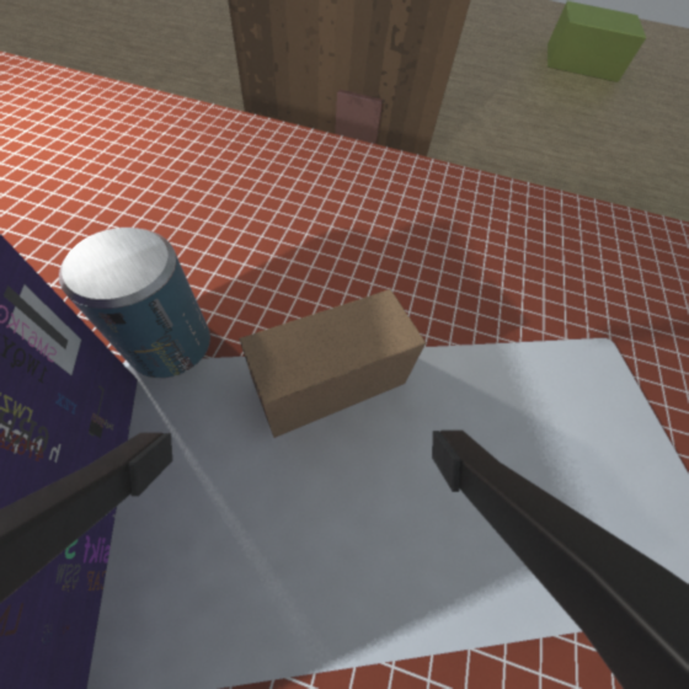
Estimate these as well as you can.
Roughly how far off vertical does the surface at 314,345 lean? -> 90 degrees
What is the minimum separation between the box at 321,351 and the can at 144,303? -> 51 mm
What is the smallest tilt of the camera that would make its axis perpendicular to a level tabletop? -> 32 degrees
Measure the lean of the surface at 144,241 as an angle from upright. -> 90 degrees
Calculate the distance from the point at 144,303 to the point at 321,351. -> 122 mm
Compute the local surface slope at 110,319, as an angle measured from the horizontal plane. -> 90 degrees
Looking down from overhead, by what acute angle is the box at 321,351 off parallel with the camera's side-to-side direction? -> 25 degrees
